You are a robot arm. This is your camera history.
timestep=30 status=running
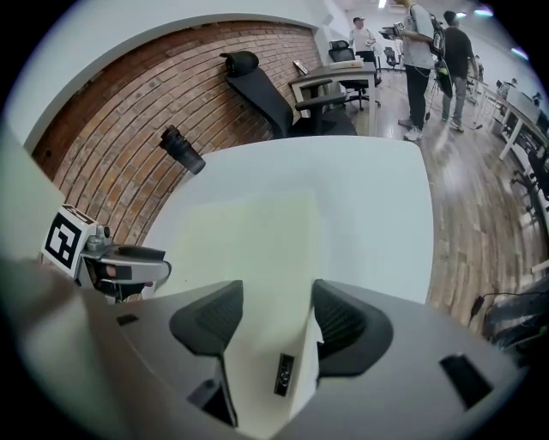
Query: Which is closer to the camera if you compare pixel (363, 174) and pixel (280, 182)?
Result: Pixel (363, 174).
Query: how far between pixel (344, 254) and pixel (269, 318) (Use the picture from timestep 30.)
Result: About 10.6 centimeters.
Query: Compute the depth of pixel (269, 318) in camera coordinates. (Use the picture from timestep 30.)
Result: About 9.8 centimeters.
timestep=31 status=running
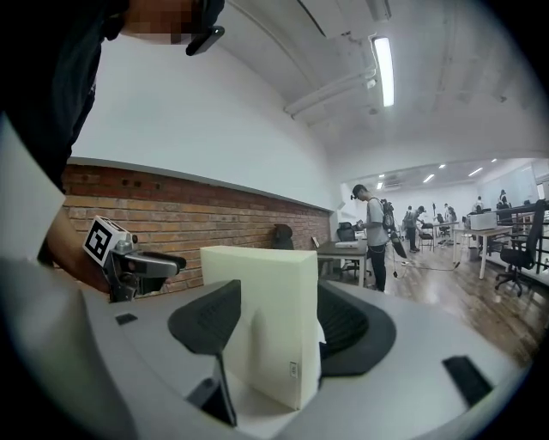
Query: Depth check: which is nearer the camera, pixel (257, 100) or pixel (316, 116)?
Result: Pixel (257, 100).
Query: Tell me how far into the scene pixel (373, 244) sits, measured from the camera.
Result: About 151.5 centimeters.
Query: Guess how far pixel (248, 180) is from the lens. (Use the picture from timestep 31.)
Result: About 96.5 centimeters.
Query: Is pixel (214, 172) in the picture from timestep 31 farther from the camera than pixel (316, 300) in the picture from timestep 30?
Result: Yes.
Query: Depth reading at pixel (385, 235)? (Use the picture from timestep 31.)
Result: About 143.6 centimeters.
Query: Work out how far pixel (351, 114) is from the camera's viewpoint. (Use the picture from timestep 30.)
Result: About 155.1 centimeters.
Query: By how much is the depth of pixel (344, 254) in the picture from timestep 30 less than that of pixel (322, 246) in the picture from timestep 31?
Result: 197.9 centimeters.
